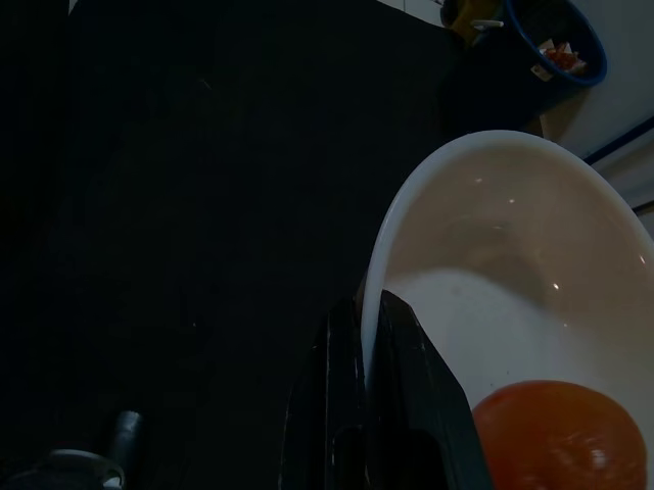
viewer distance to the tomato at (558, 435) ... 0.103 m
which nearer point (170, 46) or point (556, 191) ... point (556, 191)
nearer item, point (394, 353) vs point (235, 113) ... point (394, 353)
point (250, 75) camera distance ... 0.899 m
